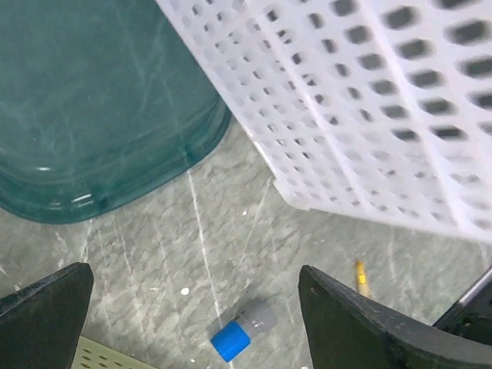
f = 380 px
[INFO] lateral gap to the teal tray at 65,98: 131 millimetres to the left
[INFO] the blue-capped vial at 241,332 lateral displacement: 28 millimetres to the right
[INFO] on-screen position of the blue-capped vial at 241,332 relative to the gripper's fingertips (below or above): below
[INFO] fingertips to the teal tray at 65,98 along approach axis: 218 millimetres
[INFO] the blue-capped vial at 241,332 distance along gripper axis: 71 millimetres
